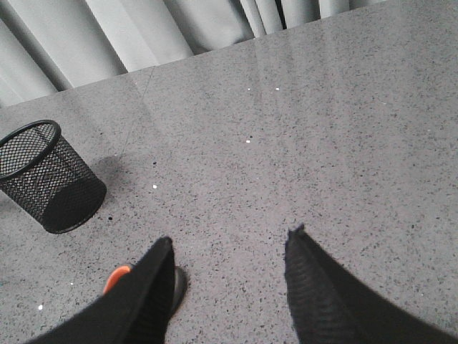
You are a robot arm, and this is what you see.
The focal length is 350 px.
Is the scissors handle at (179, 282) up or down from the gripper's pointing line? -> For pointing at the scissors handle at (179, 282), the required vertical shift in the end effector's frame is down.
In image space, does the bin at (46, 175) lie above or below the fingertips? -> The bin at (46, 175) appears above the fingertips in the shot.
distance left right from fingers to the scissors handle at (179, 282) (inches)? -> 1.7 inches to the left to line up with the scissors handle at (179, 282).
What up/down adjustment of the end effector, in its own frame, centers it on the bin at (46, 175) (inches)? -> The TCP, moving up or down in the end effector's frame to center on the bin at (46, 175), needs to go 2.5 inches down.
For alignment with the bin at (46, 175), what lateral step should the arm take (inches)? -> 7.1 inches to the left.
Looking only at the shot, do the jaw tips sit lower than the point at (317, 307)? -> No.
